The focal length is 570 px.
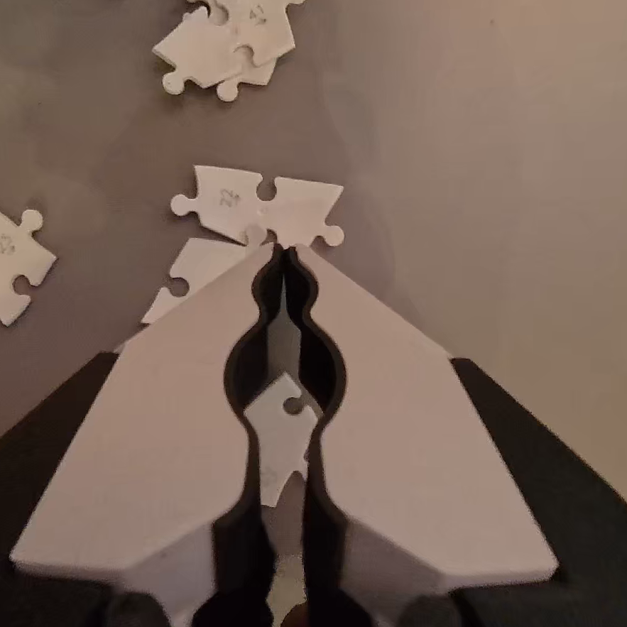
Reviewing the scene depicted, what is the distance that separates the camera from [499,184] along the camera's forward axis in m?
0.16

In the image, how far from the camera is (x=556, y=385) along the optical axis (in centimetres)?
16.8

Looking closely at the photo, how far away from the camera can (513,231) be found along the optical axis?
0.17m

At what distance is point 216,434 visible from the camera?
80 mm

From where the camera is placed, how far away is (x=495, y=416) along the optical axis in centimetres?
8.6

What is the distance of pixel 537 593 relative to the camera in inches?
2.52

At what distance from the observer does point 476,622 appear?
6.1cm

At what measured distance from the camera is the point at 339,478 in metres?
0.07

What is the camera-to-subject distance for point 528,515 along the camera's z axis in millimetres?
72
